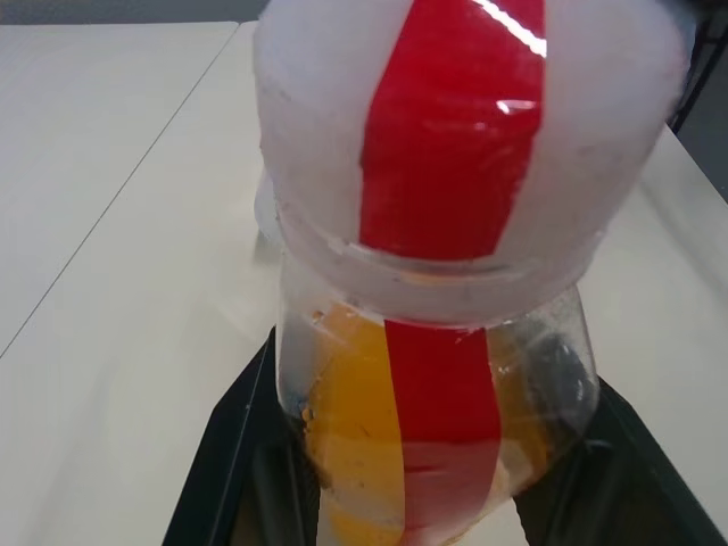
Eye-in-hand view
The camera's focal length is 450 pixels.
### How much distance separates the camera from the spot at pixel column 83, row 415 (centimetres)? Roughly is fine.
19

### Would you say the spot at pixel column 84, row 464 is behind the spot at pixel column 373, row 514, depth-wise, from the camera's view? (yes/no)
Yes

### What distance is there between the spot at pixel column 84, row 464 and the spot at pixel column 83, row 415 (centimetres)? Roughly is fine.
2

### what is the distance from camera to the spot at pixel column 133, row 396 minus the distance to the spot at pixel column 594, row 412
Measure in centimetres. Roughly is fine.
13

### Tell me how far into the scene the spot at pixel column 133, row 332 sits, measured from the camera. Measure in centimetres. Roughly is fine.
22

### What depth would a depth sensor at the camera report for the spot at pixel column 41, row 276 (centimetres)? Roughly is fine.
25

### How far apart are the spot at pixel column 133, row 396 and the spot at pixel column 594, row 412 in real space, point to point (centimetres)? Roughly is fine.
19

